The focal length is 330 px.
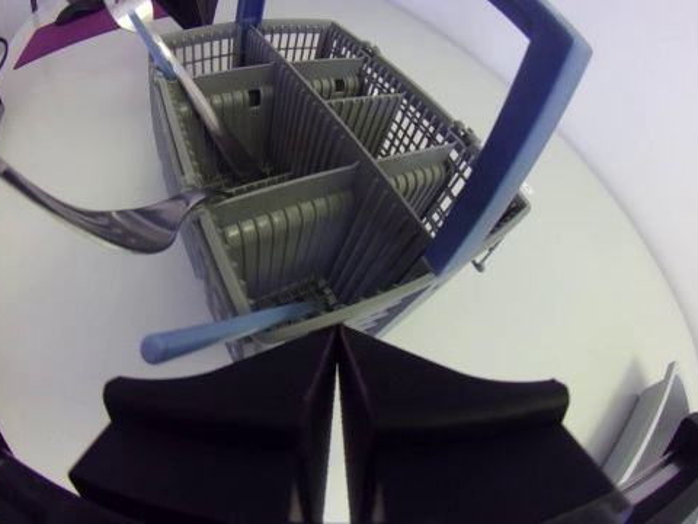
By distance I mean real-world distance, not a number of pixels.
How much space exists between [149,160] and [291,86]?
17.0cm

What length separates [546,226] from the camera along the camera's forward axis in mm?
346

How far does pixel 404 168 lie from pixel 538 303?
0.699ft

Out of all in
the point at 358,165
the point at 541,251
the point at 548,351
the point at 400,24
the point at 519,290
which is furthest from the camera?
the point at 400,24

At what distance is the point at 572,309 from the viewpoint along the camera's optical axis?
292mm

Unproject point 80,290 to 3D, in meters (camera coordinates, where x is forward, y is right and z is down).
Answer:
(0.181, -0.193, 0.024)

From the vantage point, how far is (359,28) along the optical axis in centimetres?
51.9

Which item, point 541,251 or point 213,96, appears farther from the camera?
point 541,251

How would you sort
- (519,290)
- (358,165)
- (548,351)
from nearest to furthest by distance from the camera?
(358,165), (548,351), (519,290)

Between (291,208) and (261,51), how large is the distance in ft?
0.434

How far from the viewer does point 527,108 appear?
0.063 metres

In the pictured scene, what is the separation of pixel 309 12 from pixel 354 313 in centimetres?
66.3

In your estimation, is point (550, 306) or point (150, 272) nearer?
point (150, 272)

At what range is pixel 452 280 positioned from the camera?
0.268m

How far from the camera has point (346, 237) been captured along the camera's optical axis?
0.546 ft

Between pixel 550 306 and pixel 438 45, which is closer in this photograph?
pixel 550 306

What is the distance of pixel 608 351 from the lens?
27.7cm

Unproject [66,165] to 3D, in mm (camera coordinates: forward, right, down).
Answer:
(222, -274, -90)

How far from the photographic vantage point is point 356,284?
0.173 m

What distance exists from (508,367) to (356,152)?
210 millimetres

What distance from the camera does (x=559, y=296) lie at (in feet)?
0.966

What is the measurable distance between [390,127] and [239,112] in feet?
0.332

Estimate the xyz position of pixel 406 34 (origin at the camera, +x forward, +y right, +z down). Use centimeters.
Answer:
(56.3, 12.3, -47.1)
